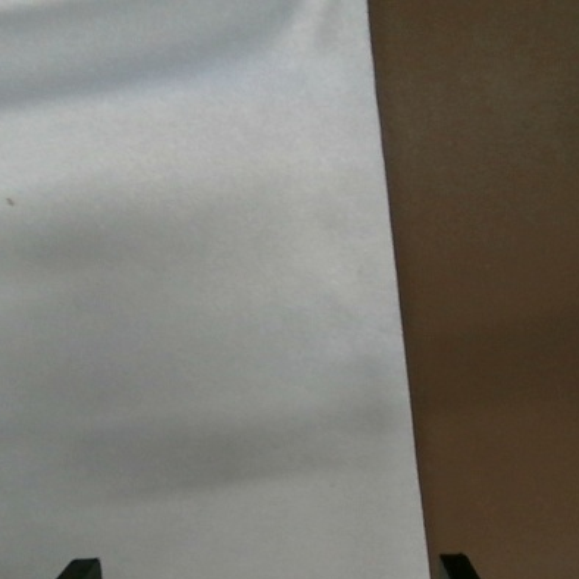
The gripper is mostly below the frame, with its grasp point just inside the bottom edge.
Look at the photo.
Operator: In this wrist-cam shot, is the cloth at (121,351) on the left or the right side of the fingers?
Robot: left
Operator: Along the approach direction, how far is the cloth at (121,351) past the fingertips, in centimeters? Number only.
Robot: 9.0
